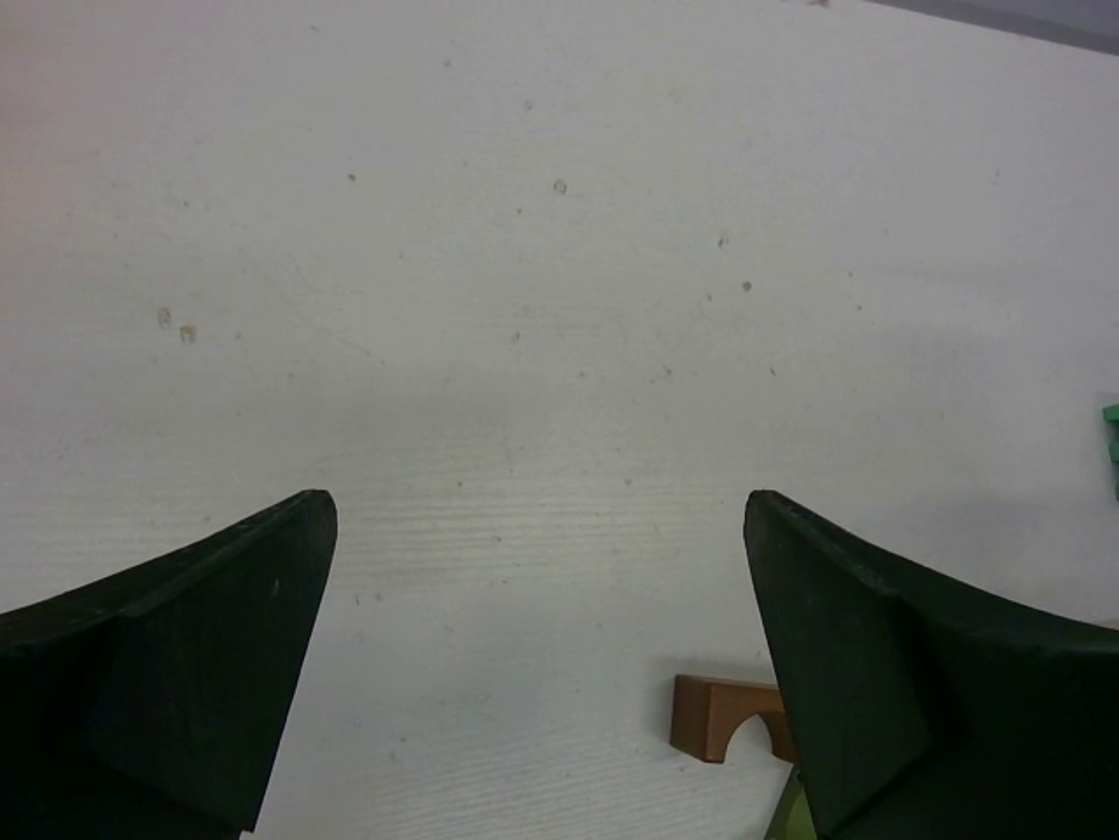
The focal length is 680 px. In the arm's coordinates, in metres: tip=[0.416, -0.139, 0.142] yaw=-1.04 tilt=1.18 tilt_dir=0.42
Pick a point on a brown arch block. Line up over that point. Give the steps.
Brown arch block: at (708, 707)
Spot straight below the gripper: (452, 592)
Offset right in the picture ≈ 0.100 m
Offset up in the picture ≈ -0.043 m
Picture right, in the arm's axes = (cos(yaw), sin(yaw)) = (cos(-1.04), sin(-1.04)) = (0.506, -0.862)
Picture up, in the arm's axes = (-sin(yaw), cos(yaw)) = (0.862, 0.506)
Move = offset right × picture right + offset up × picture up = 0.100 × (0.506, -0.862) + (-0.043) × (0.862, 0.506) = (0.014, -0.108) m
Target = tip + move = (0.416, -0.139) + (0.014, -0.108) = (0.430, -0.247) m
Distance to move = √(0.014² + (-0.108)²) = 0.109 m
Lined up already (within 0.02 m)? 0.109 ≥ 0.02, so no
